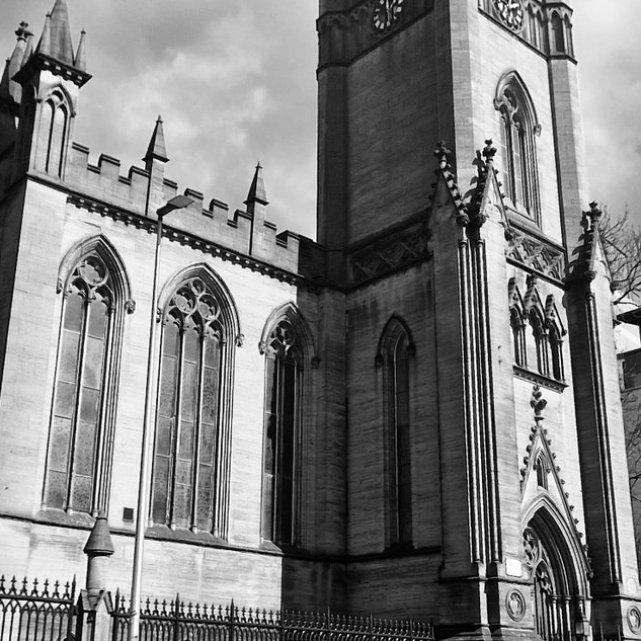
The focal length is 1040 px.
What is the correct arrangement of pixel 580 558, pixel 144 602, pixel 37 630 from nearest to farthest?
1. pixel 37 630
2. pixel 144 602
3. pixel 580 558

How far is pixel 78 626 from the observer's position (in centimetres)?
1747

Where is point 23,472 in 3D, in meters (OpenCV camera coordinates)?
(-6.36, 3.25, 22.35)

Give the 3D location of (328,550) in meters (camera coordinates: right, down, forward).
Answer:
(0.17, 6.08, 28.74)

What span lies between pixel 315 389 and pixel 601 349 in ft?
28.3

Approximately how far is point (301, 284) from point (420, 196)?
174 inches

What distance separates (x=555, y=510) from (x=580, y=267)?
309 inches

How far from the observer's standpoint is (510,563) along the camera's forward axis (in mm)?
25206

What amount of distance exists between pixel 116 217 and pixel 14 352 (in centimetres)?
489

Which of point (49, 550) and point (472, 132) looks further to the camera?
point (472, 132)

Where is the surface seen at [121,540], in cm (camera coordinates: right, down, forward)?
(-455, 496, 2402)

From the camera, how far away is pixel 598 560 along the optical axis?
2963cm

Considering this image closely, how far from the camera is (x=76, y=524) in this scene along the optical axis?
907 inches

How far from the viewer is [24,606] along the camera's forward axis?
58.0 feet

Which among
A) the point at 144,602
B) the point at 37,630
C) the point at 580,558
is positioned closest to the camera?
the point at 37,630

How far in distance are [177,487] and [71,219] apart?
714cm

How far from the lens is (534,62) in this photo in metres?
35.1

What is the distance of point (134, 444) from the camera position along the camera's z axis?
2500 centimetres

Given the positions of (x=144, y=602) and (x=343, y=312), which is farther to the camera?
(x=343, y=312)

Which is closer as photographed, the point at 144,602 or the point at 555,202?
the point at 144,602

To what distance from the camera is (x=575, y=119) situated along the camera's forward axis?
35.1 meters

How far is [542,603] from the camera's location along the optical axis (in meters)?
28.4

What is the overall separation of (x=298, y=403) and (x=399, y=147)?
346 inches
